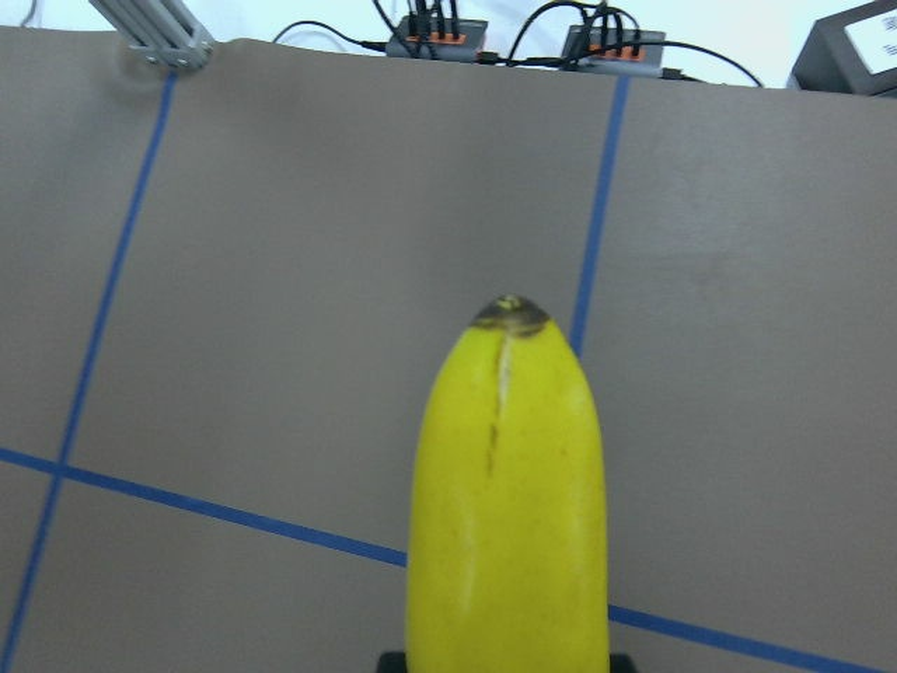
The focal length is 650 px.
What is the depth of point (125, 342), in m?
0.587
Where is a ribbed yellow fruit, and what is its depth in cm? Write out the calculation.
Position in the image: (509, 511)
Edge pixels: (414, 484), (603, 484)
Size in pixels = 603 - 414 = 189 px
Physical size ≈ 3.7 cm
Distance from the camera = focal length × physical size / size in pixels = 650 × 3.7 / 189 = 12.7 cm
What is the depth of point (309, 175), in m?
0.575
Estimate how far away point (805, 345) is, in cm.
44.3
